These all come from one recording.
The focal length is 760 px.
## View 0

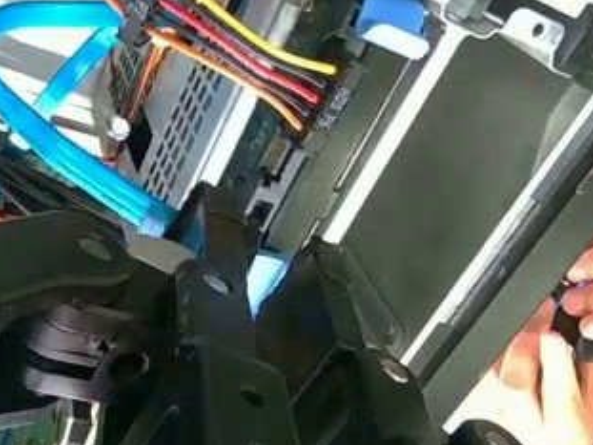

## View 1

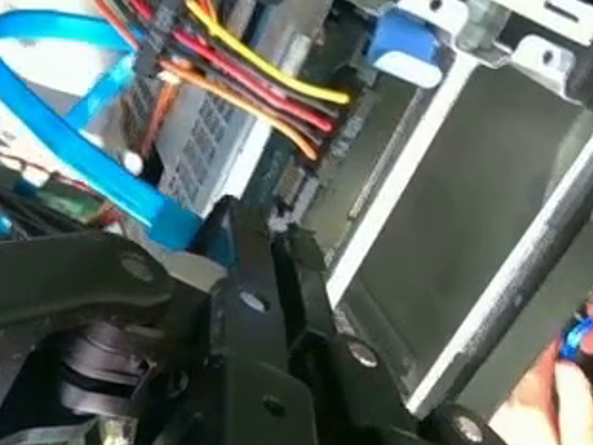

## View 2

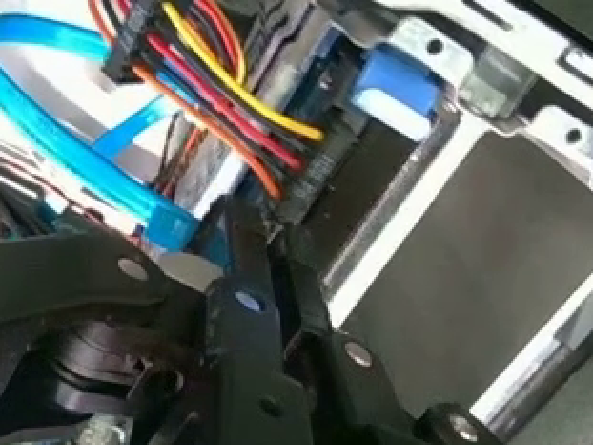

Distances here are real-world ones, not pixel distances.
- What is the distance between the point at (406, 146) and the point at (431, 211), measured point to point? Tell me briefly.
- About 14.7 cm, straight-line.
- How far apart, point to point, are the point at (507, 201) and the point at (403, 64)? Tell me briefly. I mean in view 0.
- About 5.9 cm apart.
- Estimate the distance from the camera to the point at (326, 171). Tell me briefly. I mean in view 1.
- About 19.1 cm.
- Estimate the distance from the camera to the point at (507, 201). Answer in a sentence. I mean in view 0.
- The depth is 22.8 cm.
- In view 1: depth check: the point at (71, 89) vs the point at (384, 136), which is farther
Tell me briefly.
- Looks like the point at (71, 89).
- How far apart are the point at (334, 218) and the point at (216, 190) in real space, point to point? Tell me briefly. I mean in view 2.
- Looks like 2.8 cm.
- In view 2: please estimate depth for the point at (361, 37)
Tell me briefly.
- Maybe 15.8 cm.
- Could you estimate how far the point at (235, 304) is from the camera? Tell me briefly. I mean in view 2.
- Approximately 11.7 cm.
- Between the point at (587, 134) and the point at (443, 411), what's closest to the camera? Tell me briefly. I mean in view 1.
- The point at (443, 411), by the look of it.
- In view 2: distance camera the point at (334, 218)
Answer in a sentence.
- I'd estimate 17.5 cm.
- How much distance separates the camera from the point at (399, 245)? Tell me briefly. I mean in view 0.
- Roughly 28.2 cm.
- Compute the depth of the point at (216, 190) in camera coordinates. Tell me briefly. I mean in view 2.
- 17.8 cm from the camera.
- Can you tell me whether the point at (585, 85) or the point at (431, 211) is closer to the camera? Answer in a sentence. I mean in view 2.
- I'd say the point at (585, 85).
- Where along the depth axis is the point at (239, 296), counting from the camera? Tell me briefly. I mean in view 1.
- Around 11.7 cm.
